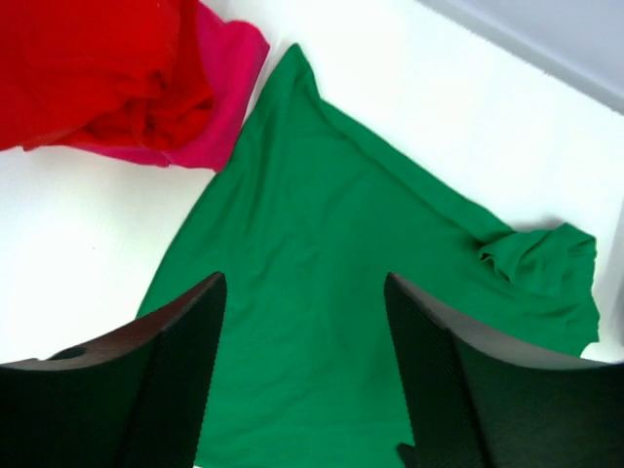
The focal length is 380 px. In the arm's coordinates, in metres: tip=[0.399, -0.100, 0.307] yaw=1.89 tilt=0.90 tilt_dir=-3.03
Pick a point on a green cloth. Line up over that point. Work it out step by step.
Green cloth: pixel (317, 210)
Spot straight below the gripper: (242, 252)
Error right in the picture ≈ 0.086 m
Error up in the picture ≈ 0.050 m
Picture right, in the arm's axes = (cos(yaw), sin(yaw)) = (cos(1.89), sin(1.89)) = (-0.314, 0.949)
Picture up, in the arm's axes = (-sin(yaw), cos(yaw)) = (-0.949, -0.314)
Move = error right × picture right + error up × picture up = 0.086 × (-0.314, 0.949) + 0.050 × (-0.949, -0.314) = (-0.074, 0.066) m
Goal = tip + move = (0.399, -0.100) + (-0.074, 0.066) = (0.325, -0.034) m
Distance to move = √((-0.074)² + 0.066²) = 0.099 m
Lined up before moving (within 0.02 m)? 0.099 ≥ 0.02, so no
